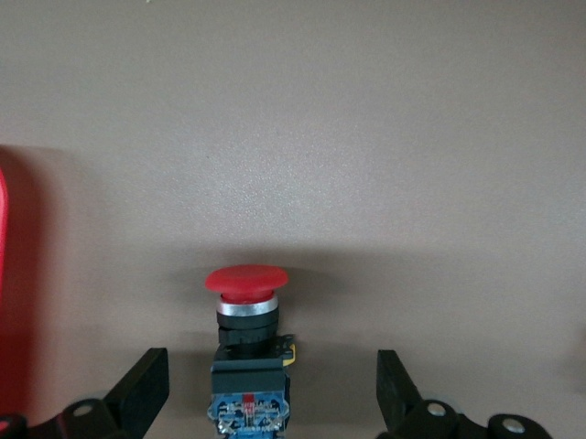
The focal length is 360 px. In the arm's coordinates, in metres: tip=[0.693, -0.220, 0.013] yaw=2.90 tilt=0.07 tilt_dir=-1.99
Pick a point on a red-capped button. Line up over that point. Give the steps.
Red-capped button: at (243, 283)
Where the gripper would land: (273, 357)
Error right in the image ≈ -0.013 m
Error up in the image ≈ 0.035 m
Image right, in the arm's axes = (cos(yaw), sin(yaw)) = (cos(2.90), sin(2.90)) = (-0.971, 0.239)
Image up, in the arm's axes = (-sin(yaw), cos(yaw)) = (-0.239, -0.971)
Move = error right × image right + error up × image up = -0.013 × (-0.971, 0.239) + 0.035 × (-0.239, -0.971) = (0.004, -0.037) m
Goal = tip + move = (0.693, -0.220) + (0.004, -0.037) = (0.697, -0.257) m
Distance to move = √(0.004² + (-0.037)²) = 0.037 m
Lined up to begin with (within 0.02 m)? 0.037 ≥ 0.02, so no
